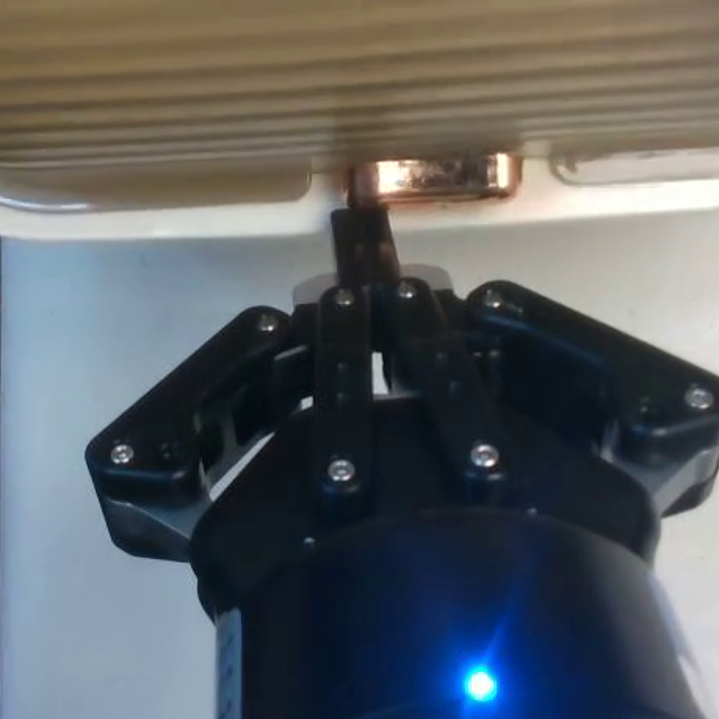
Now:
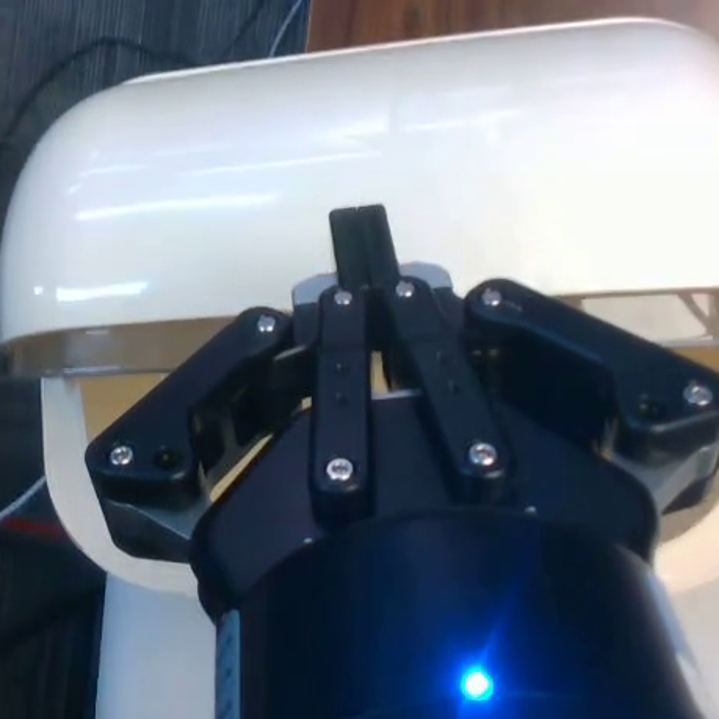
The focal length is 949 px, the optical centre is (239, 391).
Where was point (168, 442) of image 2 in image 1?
moved
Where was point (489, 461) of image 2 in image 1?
moved
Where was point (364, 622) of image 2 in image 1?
on the gripper
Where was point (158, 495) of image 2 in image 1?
moved
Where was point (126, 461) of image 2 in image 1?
moved
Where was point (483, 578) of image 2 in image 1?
on the gripper
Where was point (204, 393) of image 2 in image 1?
moved
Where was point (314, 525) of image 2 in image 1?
moved
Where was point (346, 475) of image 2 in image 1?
moved
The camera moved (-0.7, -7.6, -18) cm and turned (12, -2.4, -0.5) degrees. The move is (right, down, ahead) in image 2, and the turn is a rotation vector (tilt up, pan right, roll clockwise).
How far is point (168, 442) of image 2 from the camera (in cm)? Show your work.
Same point in image 1: it moved, so can't triangulate
Estimated depth ≈ 16.3 cm
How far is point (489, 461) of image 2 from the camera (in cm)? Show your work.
Same point in image 1: it moved, so can't triangulate
Estimated depth ≈ 14.0 cm
